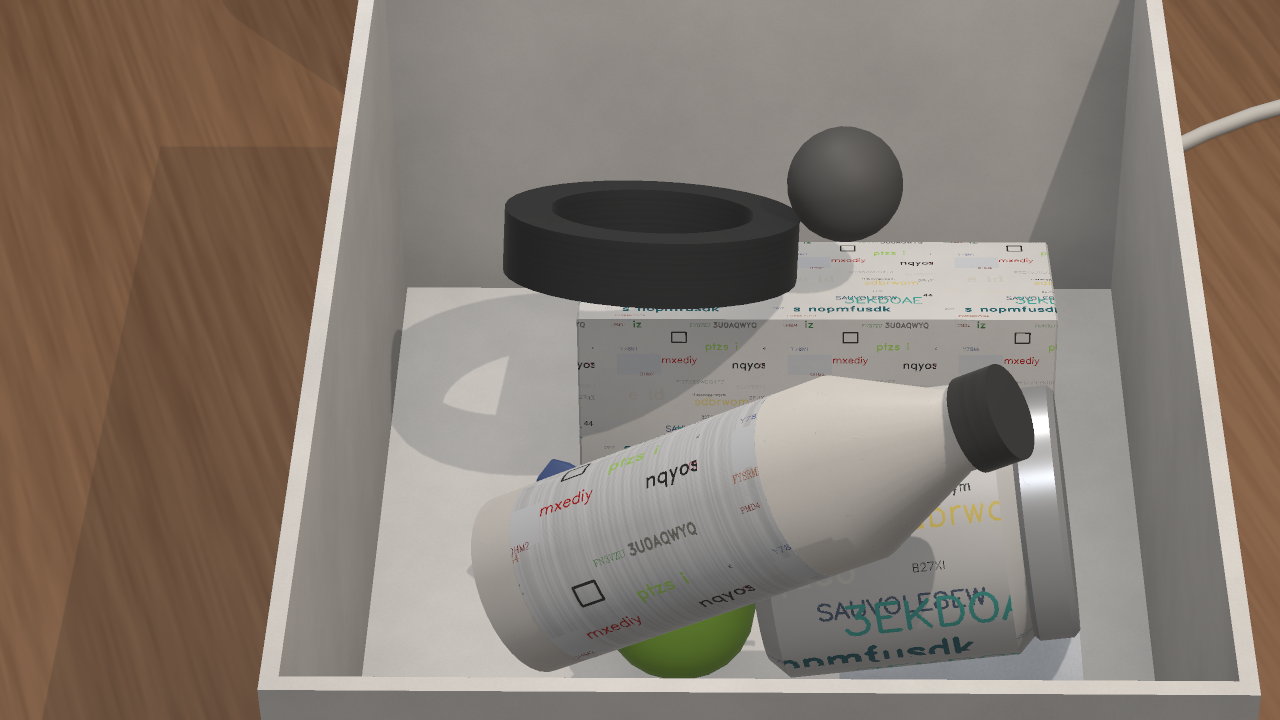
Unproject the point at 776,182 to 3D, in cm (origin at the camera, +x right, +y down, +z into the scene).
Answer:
(5.5, -7.1, 147.1)

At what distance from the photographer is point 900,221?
148.2 cm

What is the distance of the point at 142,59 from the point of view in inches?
64.64

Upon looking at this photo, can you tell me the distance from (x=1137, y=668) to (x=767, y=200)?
0.225 meters

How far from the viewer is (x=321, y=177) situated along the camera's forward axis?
1.574 metres

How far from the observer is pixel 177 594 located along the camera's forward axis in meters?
1.380

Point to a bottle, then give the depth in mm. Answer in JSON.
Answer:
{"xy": [733, 509], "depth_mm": 1105}

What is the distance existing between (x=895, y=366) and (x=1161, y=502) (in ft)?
0.402

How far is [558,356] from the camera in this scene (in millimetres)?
1476

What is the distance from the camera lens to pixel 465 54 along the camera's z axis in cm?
143.4

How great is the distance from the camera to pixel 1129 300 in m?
1.427

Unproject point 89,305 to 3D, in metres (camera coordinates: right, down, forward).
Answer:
(-0.226, -0.022, 1.511)

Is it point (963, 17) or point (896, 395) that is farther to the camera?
point (963, 17)

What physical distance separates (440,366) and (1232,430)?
0.315 metres

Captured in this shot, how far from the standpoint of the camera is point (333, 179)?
1.294m

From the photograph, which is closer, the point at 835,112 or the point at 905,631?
the point at 905,631

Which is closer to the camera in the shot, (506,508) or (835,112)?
(506,508)

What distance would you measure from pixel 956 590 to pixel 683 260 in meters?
0.206
